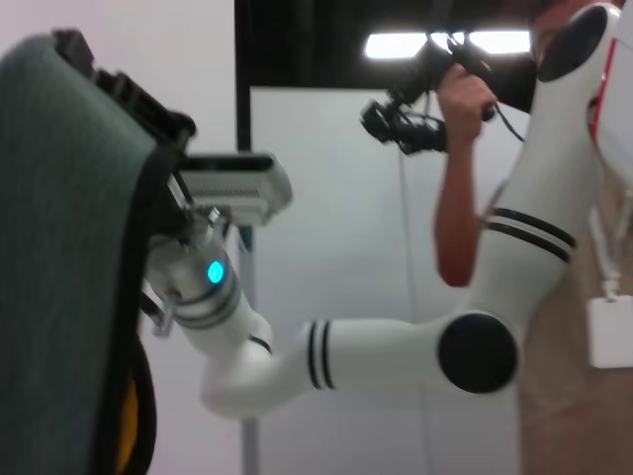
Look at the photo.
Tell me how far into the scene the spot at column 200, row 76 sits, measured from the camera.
103 cm

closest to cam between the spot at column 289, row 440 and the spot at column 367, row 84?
the spot at column 289, row 440

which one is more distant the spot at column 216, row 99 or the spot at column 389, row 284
the spot at column 389, row 284

